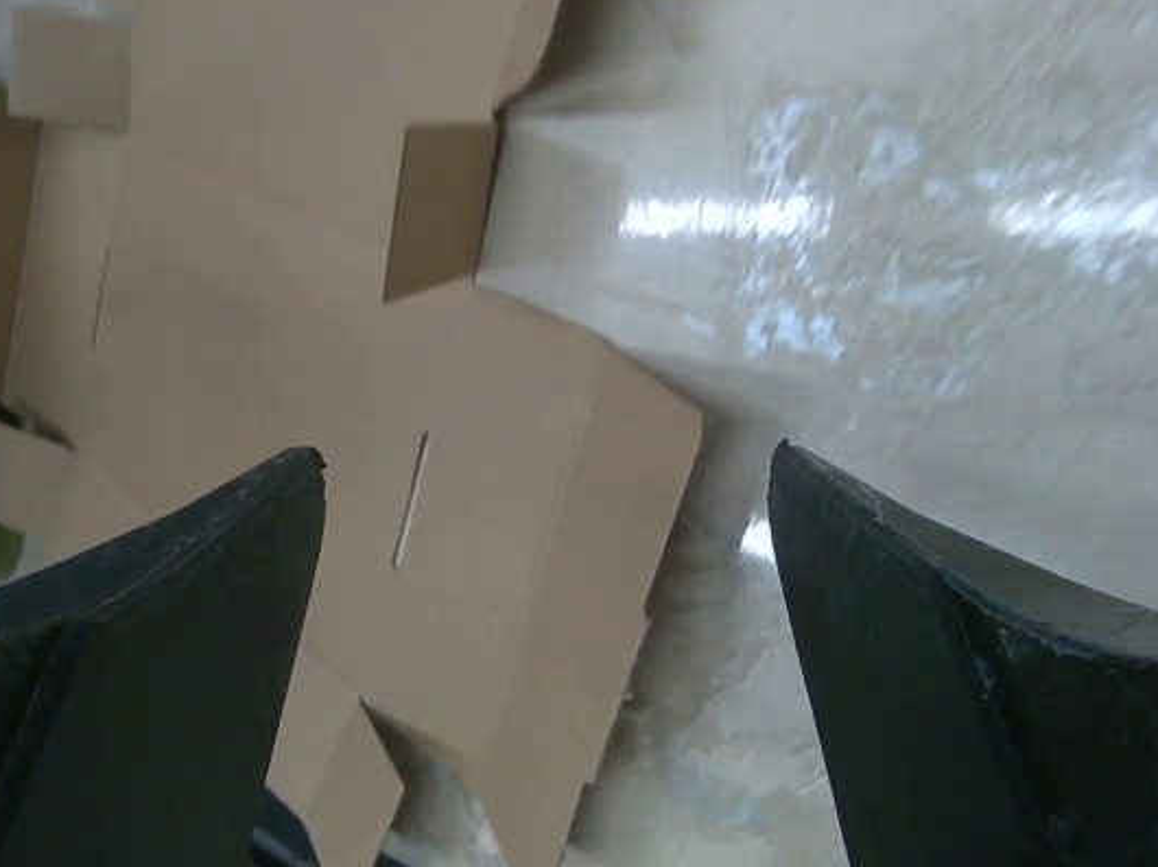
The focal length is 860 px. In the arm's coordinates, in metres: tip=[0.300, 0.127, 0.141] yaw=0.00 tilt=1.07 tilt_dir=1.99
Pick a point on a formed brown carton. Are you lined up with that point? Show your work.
Formed brown carton: at (250, 265)
Going straight down, the gripper lands at: (798, 438)
Error right in the image ≈ -0.255 m
Error up in the image ≈ 0.073 m
Image right, in the arm's axes = (cos(yaw), sin(yaw)) = (cos(0.00), sin(0.00)) = (1.000, 0.000)
Image up, in the arm's axes = (-sin(yaw), cos(yaw)) = (0.000, 1.000)
Move = error right × image right + error up × image up = -0.255 × (1.000, 0.000) + 0.073 × (0.000, 1.000) = (-0.255, 0.073) m
New position = tip + move = (0.300, 0.127) + (-0.255, 0.073) = (0.045, 0.200) m
Length of the move = √((-0.255)² + 0.073²) = 0.265 m
Lined up (within 0.02 m)? 0.265 ≥ 0.02, so no
